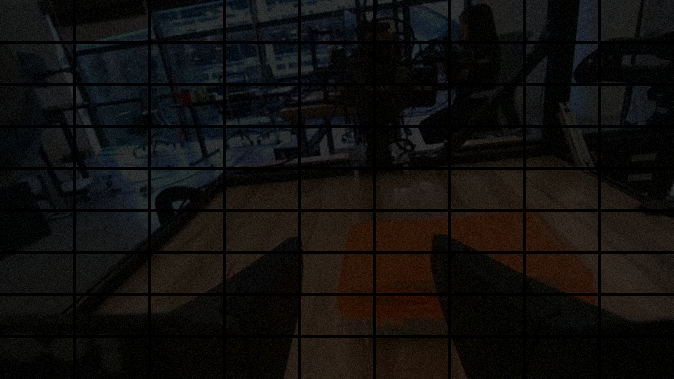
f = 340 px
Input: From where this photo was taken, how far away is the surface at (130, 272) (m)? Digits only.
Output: 0.473
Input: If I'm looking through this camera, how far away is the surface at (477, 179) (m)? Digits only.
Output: 0.641
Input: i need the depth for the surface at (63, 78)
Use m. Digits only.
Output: 3.956
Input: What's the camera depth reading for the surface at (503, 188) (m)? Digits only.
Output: 0.585
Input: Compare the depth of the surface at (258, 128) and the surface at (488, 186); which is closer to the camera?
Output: surface at (488, 186)
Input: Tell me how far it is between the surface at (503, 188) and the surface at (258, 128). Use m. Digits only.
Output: 3.711
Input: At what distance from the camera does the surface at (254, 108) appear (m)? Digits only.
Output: 3.902
